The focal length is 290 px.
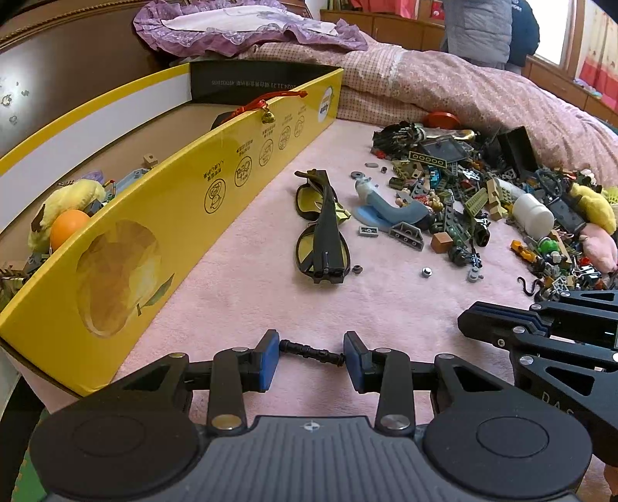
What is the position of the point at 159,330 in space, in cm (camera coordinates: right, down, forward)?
(-10.1, 4.0, 16.8)

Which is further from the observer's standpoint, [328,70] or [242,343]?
[328,70]

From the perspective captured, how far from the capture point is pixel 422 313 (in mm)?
184

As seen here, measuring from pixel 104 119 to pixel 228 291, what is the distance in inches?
15.40

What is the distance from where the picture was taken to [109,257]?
0.380 feet

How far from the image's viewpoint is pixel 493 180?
1.014 ft

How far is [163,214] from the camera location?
0.485 feet

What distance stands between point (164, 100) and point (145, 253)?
0.454 meters

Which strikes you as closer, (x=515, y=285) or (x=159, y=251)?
(x=159, y=251)

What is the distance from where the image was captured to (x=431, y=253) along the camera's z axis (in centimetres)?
22.4

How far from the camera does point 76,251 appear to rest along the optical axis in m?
0.093

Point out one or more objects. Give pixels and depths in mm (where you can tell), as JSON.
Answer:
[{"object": "yellow box", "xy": [162, 216], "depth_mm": 147}, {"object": "thin black rod", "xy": [311, 350], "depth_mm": 158}, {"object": "folded sunglasses", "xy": [322, 227], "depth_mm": 199}, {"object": "orange ball", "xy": [70, 231]}, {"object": "bed", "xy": [239, 293], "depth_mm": 191}, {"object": "yellow plush toy", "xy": [73, 196], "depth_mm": 166}]

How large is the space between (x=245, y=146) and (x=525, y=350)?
23.1 centimetres

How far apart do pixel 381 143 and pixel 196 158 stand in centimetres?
27.9

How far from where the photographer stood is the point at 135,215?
12.5 cm

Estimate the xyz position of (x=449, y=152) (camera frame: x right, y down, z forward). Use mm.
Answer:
(193, -164, 348)

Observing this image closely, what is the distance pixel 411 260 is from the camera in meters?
0.217

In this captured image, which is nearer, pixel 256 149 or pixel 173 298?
pixel 173 298
